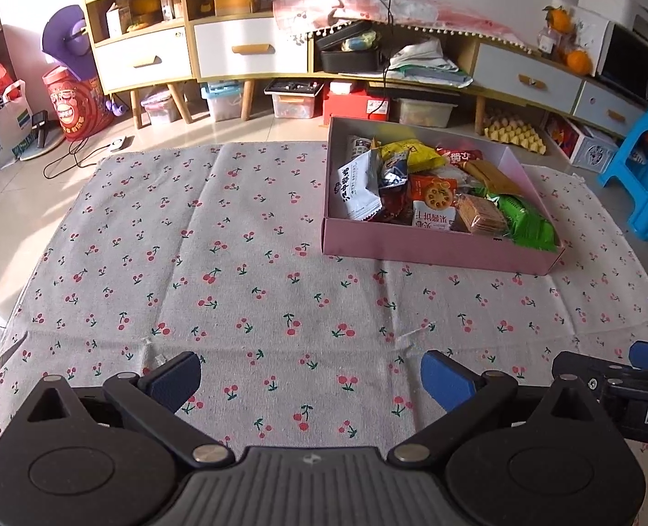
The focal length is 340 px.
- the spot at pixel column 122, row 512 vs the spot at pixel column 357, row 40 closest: the spot at pixel column 122, row 512
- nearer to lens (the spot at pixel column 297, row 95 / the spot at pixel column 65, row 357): the spot at pixel column 65, row 357
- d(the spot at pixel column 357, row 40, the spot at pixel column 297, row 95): 0.293 m
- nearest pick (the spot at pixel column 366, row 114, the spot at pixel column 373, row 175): the spot at pixel column 373, row 175
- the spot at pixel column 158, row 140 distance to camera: 1.062 m
